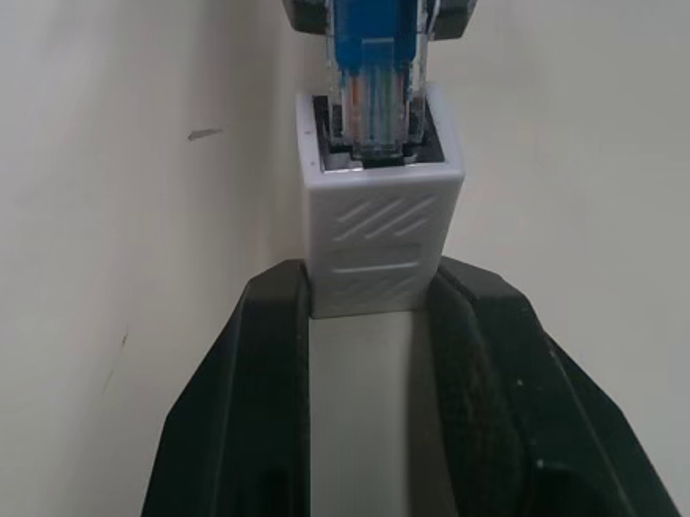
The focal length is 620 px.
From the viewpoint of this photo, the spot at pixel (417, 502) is 86 mm away.
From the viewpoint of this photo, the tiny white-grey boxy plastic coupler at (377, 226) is 82 mm away.
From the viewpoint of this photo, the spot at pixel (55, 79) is 132 mm away.
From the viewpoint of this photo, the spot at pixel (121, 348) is 96 mm away.
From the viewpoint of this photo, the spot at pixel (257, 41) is 141 mm away.
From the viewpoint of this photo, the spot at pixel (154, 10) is 147 mm away.
